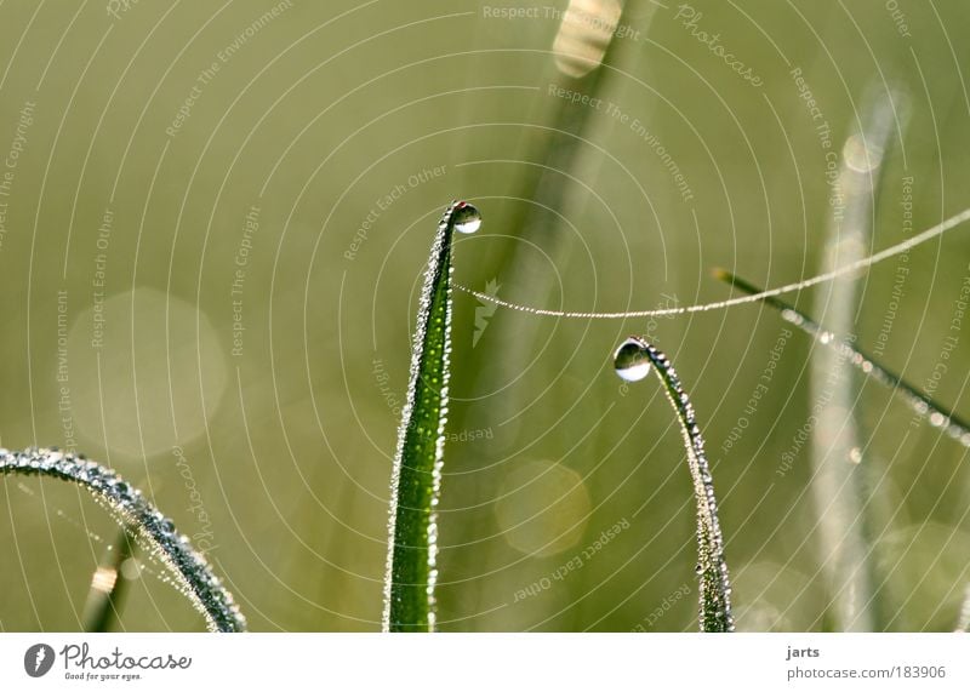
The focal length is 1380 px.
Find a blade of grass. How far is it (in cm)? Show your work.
Location: (842, 384)
Edges: (838, 628), (867, 97)
Apparent span = sqrt((867 - 838)**2 + (628 - 97)**2) = 532 px
Actual span ~ 5.5 cm
Depth = focal length * actual span / apparent span = 1380 * 5.5 / 532 = 14.3 cm
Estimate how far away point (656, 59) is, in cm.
14.5
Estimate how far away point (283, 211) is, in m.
0.142
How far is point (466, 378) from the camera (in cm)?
13.1
